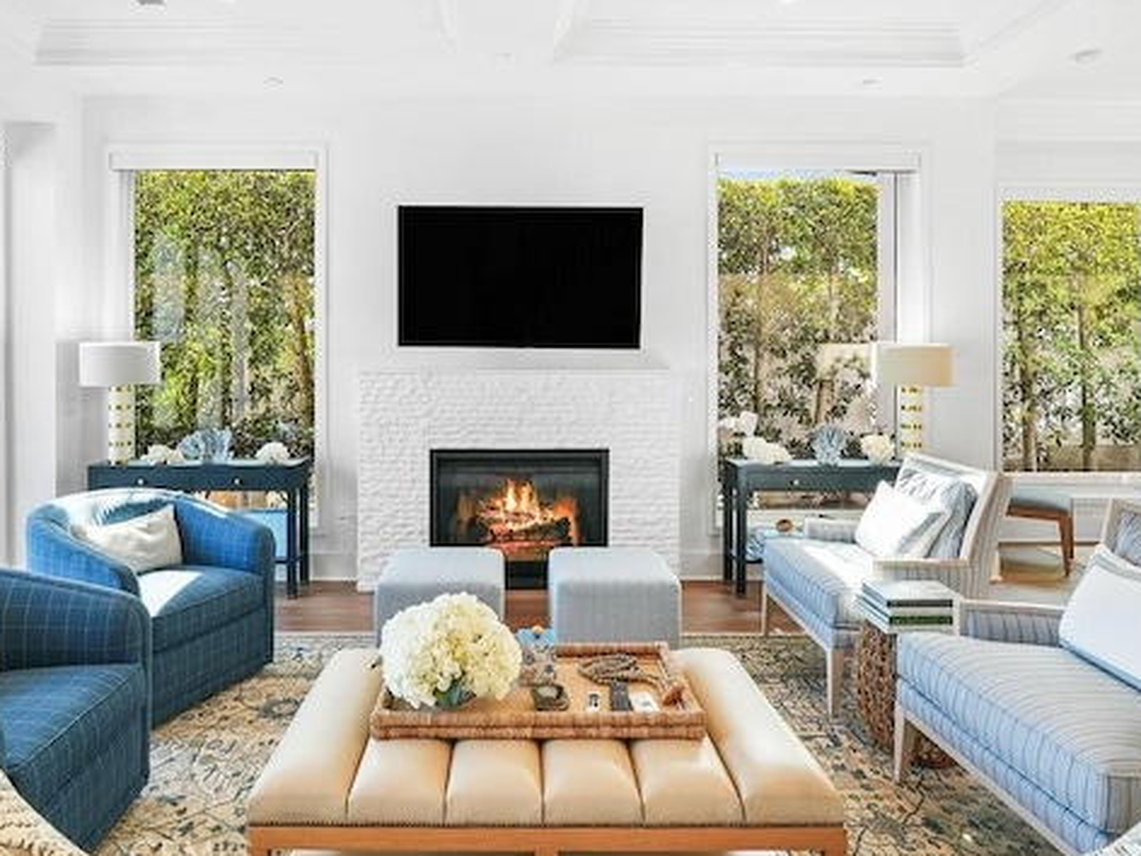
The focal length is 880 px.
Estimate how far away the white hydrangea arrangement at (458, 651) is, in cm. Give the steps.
Opposite edges: (378, 650), (521, 650)
Actual size ~ 35.9 cm
Size in pixels = 521 - 378 = 143 px
Distance from the camera = focal length * actual size / size in pixels = 880 * 35.9 / 143 = 220.9 cm
